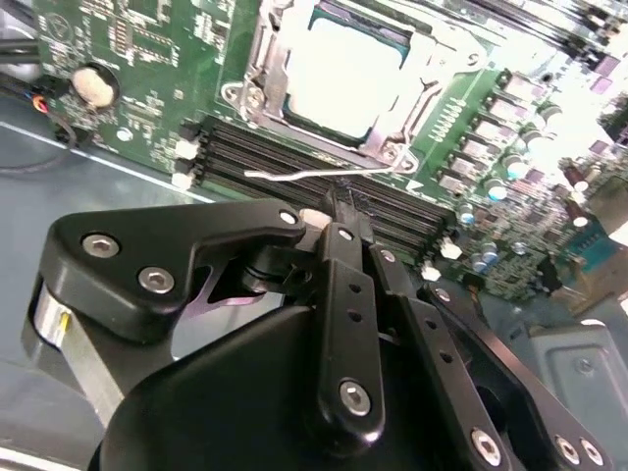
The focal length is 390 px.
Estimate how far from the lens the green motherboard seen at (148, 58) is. 183 mm
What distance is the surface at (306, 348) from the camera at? 76 mm
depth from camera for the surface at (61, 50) 188 mm
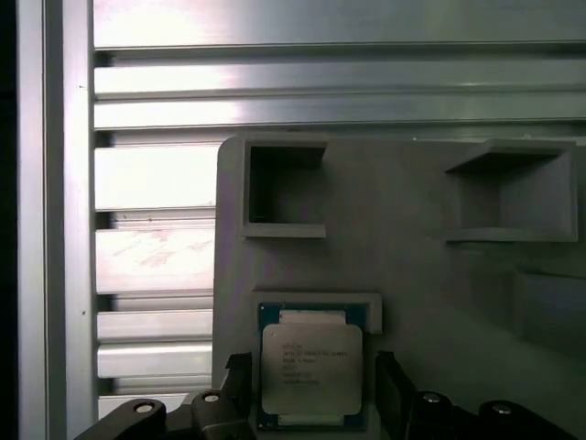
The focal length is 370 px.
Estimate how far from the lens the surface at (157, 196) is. 176 mm
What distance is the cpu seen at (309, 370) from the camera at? 153 mm
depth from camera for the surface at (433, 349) 170 mm
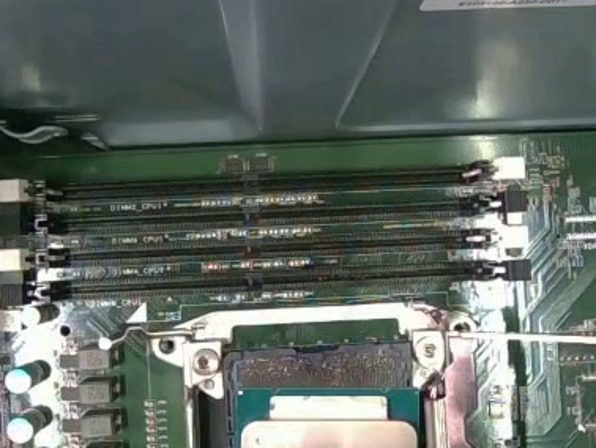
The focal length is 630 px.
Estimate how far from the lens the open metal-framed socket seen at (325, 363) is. 195 mm
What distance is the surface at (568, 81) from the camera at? 152 mm
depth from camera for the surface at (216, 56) 122 mm
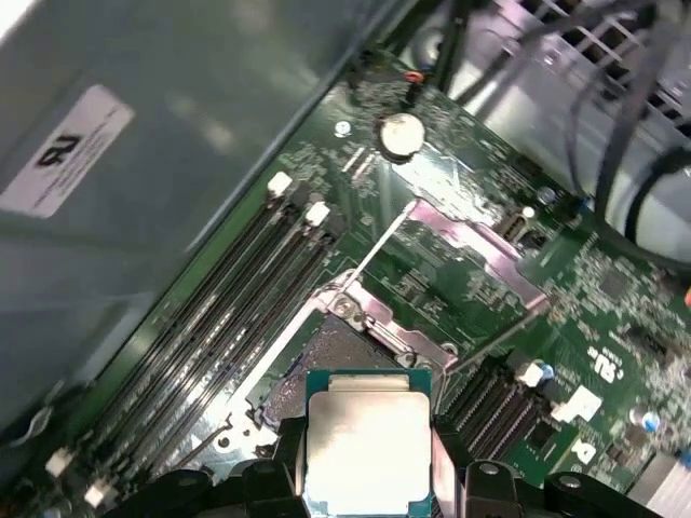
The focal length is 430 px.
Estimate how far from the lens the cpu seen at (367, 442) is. 149 mm
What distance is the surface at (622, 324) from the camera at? 201 mm
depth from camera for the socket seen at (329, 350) 192 mm
